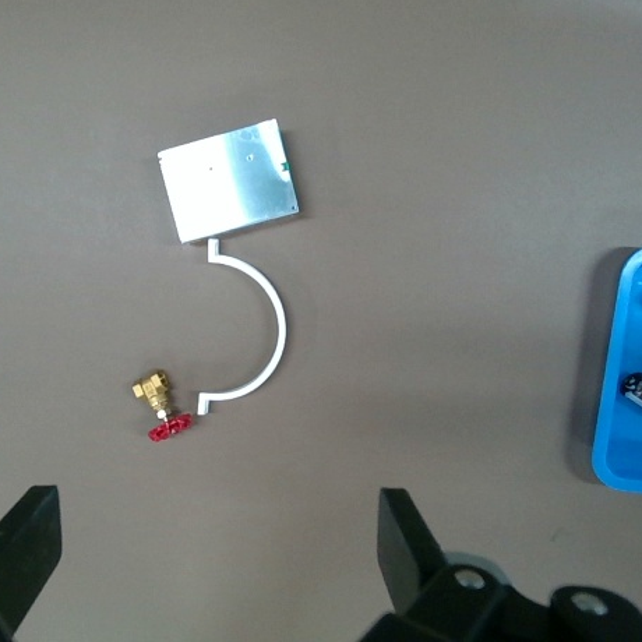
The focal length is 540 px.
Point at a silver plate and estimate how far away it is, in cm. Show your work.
Position in the image: (228, 182)
Edges: (170, 198), (288, 165)
Span in the image = √((288 - 170)² + (198 - 165)²) = 123 px
True span ≈ 12.9 cm
Depth = focal length × true span / span in the image = 540 × 12.9 / 123 = 56.6 cm
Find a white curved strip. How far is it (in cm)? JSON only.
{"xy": [215, 257], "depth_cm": 59.3}
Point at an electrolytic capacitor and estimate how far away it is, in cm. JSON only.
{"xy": [641, 390], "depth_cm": 56.4}
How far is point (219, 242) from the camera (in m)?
0.61
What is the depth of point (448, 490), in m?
0.62
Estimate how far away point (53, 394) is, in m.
0.65
